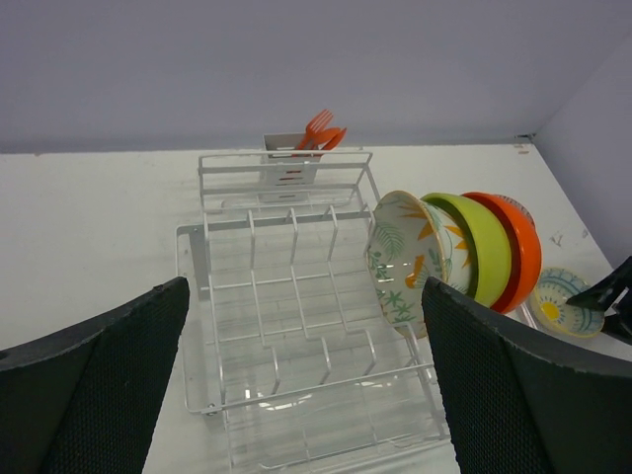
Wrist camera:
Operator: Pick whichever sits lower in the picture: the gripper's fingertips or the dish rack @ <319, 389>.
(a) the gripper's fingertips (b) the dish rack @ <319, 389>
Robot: b
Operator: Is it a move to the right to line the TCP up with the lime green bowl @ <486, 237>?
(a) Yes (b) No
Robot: a
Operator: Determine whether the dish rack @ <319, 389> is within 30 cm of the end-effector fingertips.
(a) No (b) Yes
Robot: b
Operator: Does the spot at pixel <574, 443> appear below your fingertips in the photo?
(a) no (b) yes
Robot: b
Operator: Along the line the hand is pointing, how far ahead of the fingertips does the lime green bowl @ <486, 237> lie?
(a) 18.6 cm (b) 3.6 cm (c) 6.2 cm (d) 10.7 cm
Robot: d
